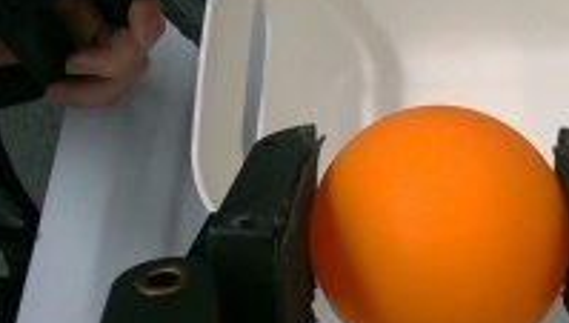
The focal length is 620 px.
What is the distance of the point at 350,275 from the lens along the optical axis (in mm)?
84

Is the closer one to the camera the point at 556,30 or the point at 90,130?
the point at 556,30

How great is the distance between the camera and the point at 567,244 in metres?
0.086

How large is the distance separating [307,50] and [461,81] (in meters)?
0.097

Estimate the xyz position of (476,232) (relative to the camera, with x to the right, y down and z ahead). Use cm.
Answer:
(2.5, 0.9, 7.8)

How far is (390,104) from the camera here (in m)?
0.349

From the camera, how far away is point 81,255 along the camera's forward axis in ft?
1.132

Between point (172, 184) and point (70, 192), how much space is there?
57 millimetres

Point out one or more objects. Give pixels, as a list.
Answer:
- orange ball (436, 230)

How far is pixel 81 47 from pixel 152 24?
4.8cm

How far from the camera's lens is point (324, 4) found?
31.3 cm

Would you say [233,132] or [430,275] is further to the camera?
[233,132]

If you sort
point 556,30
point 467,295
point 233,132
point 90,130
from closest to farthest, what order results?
point 467,295, point 233,132, point 556,30, point 90,130

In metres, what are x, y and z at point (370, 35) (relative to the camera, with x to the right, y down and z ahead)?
(0.049, -0.071, 0.343)

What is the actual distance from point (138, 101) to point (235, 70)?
180 millimetres

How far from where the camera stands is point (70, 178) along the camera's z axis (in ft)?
1.205

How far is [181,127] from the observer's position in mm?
370

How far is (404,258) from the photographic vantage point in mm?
79
